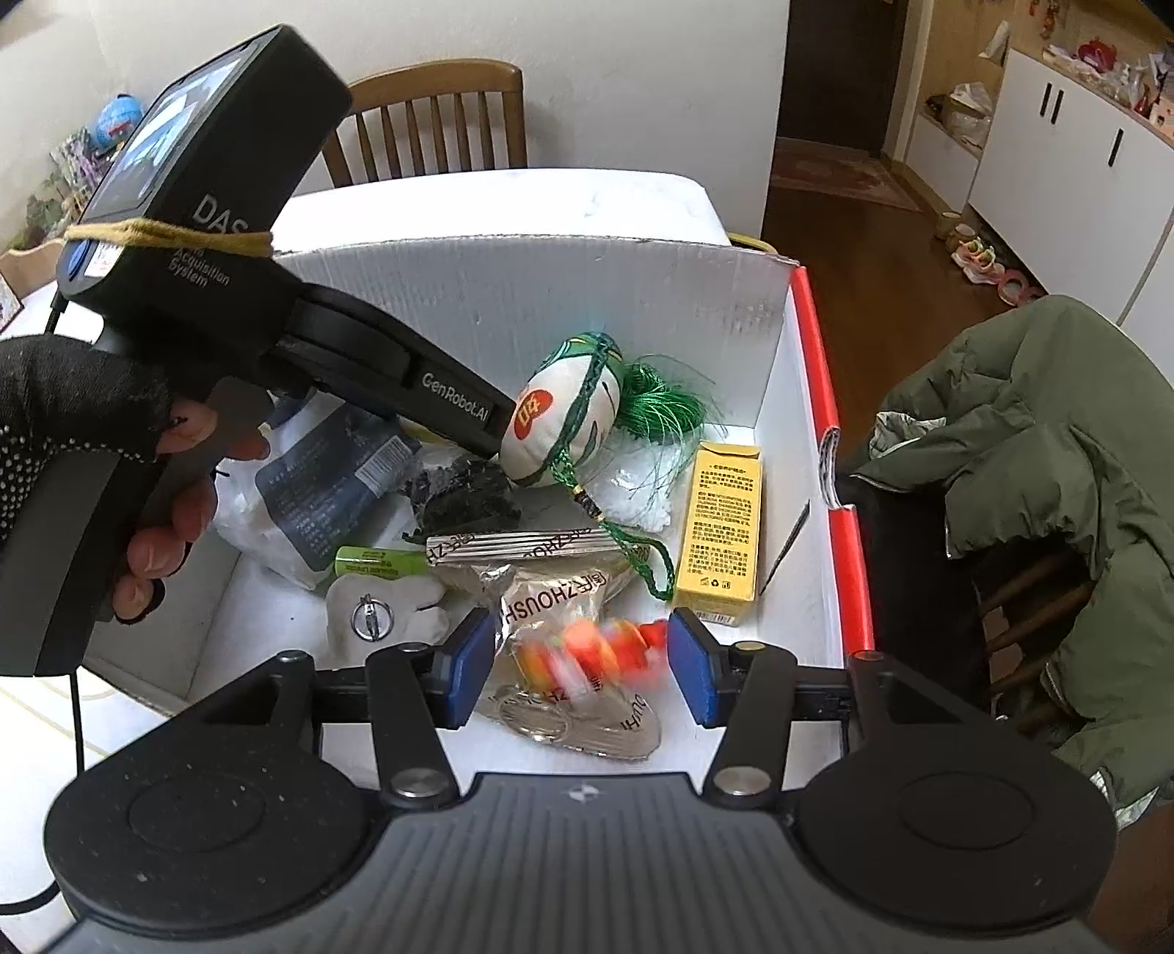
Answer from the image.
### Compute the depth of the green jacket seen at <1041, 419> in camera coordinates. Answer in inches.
Roughly 15.3in.

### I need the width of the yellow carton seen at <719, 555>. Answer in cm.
Approximately 3.1cm.

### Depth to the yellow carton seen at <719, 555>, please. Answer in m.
Its depth is about 0.213m.

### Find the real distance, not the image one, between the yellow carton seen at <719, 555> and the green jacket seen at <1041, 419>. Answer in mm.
435mm

